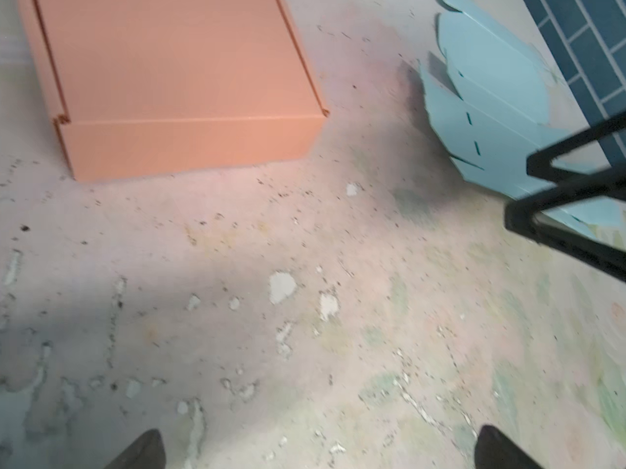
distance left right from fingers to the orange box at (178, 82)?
Relative to the jaws, the side-to-side position of the orange box is 7.3 cm left.
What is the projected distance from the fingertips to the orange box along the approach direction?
The axial distance from the jaws to the orange box is 13.8 cm.
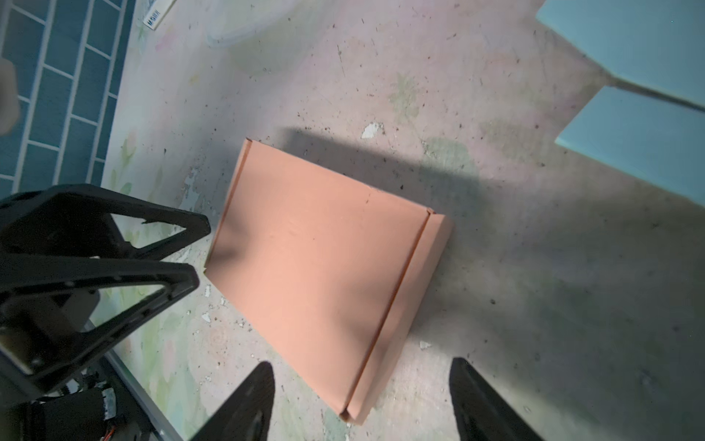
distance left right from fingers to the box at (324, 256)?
Relative to the jaws, the side-to-side position of the box at (324, 256) is 1.7 cm left.
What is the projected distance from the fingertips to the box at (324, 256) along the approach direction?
The axial distance from the jaws to the box at (324, 256) is 5.5 cm.
